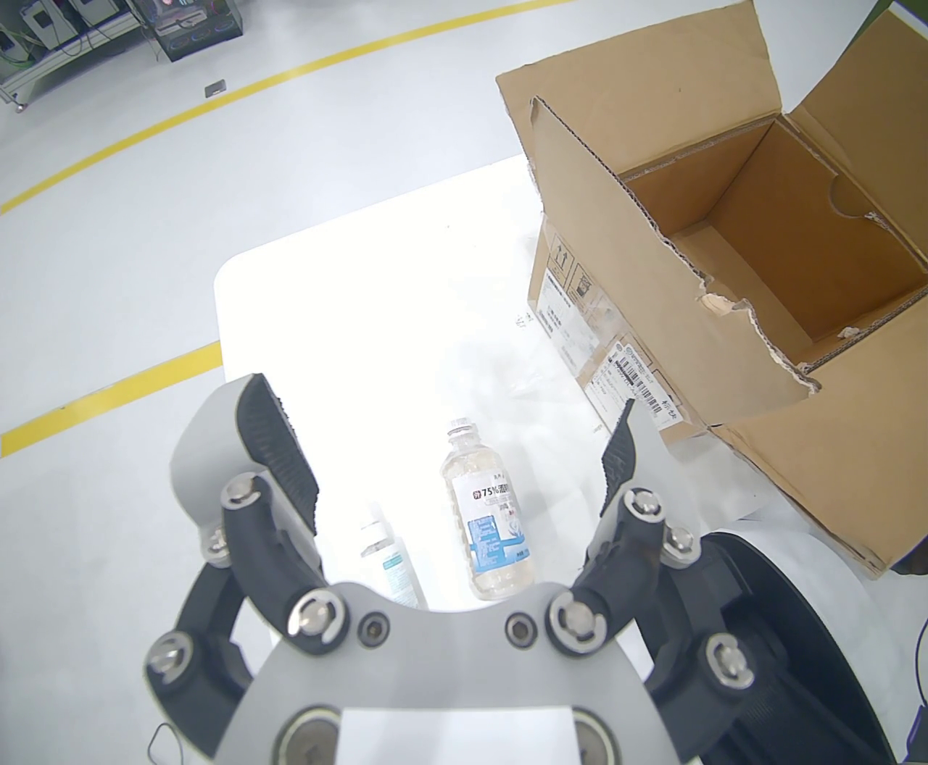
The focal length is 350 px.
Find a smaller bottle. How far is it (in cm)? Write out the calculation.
Location: (388, 572)
Endpoints: (363, 567), (405, 551)
Span in pixels = √((405 − 363)² + (567 − 551)²) = 45 px
Actual span ≈ 4.5 cm
Depth = focal length × actual span ÷ span in pixels = 350 × 4.5 ÷ 45 = 35.0 cm
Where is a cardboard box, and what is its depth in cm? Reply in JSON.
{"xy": [716, 235], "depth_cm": 47.0}
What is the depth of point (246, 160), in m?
1.594
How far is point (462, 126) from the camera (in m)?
1.547
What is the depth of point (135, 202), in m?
1.571
